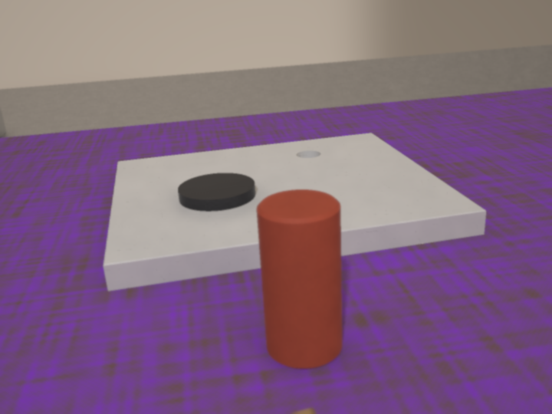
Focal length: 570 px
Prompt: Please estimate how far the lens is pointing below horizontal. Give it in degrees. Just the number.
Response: 22

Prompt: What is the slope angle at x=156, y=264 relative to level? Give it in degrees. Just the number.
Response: 90

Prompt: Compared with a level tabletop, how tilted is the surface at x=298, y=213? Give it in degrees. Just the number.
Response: 0

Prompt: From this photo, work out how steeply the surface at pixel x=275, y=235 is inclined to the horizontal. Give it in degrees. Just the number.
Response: 90

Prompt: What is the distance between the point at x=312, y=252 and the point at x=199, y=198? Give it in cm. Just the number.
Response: 12.5

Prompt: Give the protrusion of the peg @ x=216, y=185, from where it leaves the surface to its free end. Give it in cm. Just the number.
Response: 0.6

